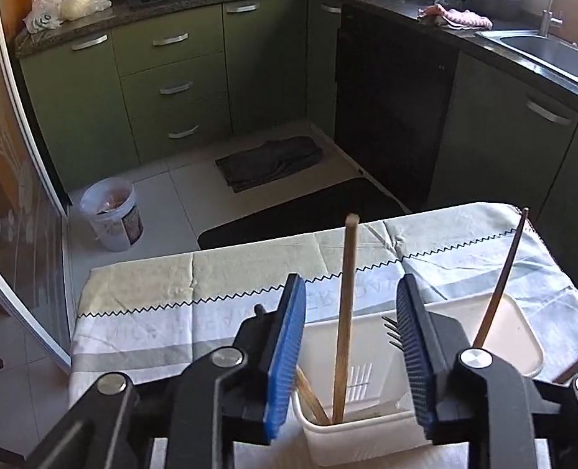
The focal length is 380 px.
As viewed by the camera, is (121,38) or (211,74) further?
(211,74)

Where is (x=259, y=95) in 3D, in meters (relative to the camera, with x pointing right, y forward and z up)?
(-0.154, 1.724, 0.648)

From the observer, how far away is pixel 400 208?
4.937 feet

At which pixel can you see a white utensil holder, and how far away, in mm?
[514,333], 203 mm

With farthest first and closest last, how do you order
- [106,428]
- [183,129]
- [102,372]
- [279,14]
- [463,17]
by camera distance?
1. [183,129]
2. [279,14]
3. [463,17]
4. [102,372]
5. [106,428]

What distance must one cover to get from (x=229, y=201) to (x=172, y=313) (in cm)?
124.6

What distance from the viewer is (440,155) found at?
3.741 ft

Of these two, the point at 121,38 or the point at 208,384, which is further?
the point at 121,38

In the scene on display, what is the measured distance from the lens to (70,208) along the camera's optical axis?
1.60 meters

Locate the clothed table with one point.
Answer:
(154, 301)

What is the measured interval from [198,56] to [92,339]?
138.6cm

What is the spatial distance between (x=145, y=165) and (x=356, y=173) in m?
0.99

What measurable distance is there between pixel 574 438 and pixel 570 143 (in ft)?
2.94

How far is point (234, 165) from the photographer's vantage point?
70.16 inches

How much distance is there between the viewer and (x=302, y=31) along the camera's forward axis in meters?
1.57

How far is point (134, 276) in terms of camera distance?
17.46 inches

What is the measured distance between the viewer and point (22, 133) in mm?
1170

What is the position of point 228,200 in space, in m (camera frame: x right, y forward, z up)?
(-0.261, 1.632, 0.142)

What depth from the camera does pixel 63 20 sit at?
1240 millimetres

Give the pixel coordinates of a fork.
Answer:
(392, 326)

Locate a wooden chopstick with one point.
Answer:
[344,313]
